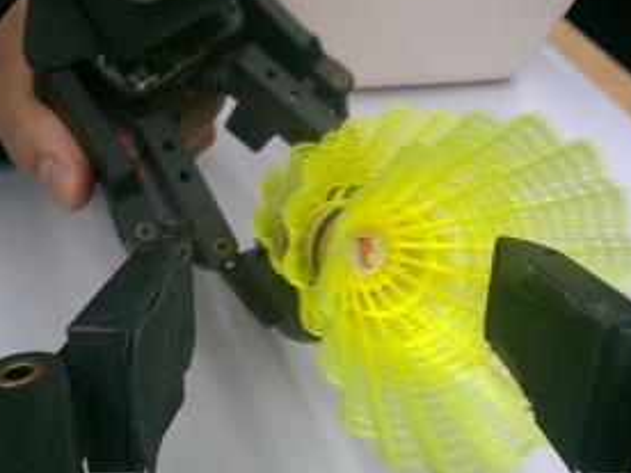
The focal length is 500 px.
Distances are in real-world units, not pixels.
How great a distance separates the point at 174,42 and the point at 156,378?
11.2 cm

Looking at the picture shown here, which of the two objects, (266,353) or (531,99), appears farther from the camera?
(531,99)

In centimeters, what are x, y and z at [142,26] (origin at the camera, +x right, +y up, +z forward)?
(-4.9, 6.0, 13.9)

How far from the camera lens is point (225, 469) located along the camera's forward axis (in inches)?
7.07

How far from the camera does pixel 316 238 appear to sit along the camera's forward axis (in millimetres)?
143

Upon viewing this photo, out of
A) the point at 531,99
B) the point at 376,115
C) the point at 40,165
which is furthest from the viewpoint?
the point at 531,99

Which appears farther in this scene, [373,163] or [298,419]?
[298,419]

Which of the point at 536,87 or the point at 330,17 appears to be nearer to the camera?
the point at 330,17

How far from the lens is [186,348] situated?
90 mm

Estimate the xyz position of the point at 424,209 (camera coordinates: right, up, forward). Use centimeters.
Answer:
(3.5, 0.9, 16.0)

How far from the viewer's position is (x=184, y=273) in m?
0.090

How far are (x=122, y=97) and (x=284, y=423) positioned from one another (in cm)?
13.3

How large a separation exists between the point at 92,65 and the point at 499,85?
324mm

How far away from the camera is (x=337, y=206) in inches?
5.84

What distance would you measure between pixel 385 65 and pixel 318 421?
0.226 metres

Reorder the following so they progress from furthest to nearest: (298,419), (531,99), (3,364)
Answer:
(531,99), (298,419), (3,364)

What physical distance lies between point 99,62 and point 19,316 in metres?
0.114

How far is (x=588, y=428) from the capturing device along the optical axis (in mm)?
73

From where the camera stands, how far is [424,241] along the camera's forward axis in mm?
162

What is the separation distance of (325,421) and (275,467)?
0.088 ft

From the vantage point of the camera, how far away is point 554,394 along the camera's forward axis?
81mm

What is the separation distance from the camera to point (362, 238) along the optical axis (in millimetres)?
165

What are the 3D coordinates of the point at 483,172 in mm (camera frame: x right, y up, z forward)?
(51, 19, 152)
